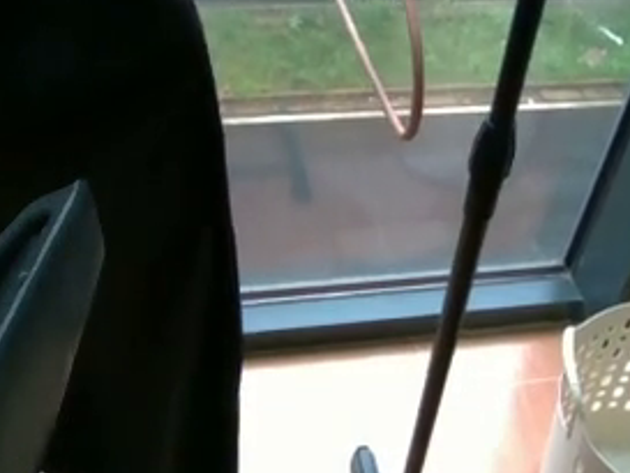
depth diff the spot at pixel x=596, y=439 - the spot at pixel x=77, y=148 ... 0.9 m
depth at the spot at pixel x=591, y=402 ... 1.3 m
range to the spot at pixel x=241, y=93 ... 1.1 m
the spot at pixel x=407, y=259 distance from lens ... 1.4 m
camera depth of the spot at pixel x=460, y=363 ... 1.4 m
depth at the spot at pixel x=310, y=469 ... 1.3 m
